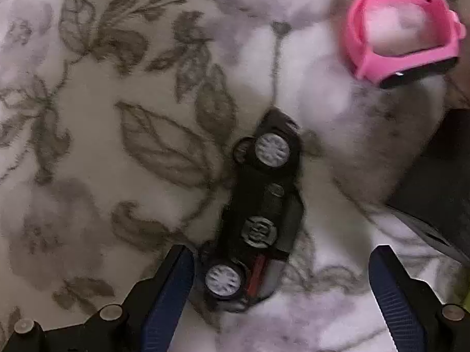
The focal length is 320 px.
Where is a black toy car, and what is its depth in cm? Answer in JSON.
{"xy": [242, 267], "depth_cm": 9.8}
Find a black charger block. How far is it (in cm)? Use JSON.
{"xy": [453, 195], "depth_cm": 9.5}
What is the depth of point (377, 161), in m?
0.13
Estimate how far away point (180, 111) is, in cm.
13.1
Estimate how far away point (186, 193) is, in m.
0.13
